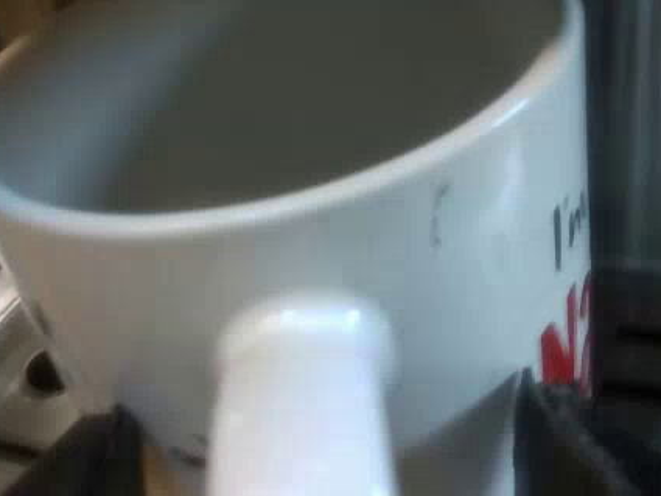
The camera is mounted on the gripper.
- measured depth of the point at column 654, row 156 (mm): 199
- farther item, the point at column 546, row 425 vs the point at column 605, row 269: point at column 605, row 269
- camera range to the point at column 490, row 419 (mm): 116
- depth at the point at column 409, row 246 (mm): 98
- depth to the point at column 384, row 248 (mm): 97
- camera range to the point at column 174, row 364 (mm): 103
